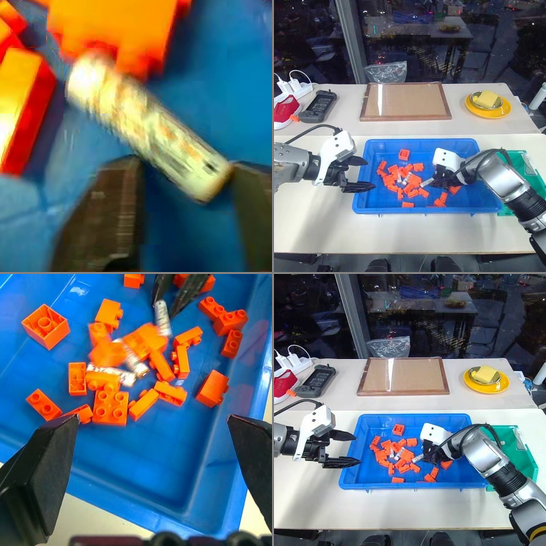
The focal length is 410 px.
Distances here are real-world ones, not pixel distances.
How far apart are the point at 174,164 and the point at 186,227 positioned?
1.7cm

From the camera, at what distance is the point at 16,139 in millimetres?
97

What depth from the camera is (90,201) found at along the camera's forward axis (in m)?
0.089

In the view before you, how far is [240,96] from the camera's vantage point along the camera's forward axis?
0.108 m

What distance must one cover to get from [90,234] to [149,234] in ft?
0.099

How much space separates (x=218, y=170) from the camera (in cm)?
10.4

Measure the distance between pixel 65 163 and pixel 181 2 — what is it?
0.051 metres

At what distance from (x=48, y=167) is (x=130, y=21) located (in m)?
0.043

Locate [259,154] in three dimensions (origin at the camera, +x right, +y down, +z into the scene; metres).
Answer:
(0.033, 0.005, 0.105)

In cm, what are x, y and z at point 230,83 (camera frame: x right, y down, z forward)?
(2.6, -1.4, 10.9)

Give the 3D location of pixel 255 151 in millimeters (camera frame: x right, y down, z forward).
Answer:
(32, 4, 105)

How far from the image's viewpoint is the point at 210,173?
10.3 cm

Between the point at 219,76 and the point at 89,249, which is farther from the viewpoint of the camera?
the point at 219,76

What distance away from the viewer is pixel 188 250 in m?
0.102

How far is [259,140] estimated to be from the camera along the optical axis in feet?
0.347

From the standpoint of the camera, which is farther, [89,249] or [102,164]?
[102,164]

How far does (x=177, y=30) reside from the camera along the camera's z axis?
0.114 meters

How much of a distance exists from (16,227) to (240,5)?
86 millimetres

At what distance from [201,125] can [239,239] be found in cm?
3.1

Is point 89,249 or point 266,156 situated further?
point 266,156

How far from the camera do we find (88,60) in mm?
101
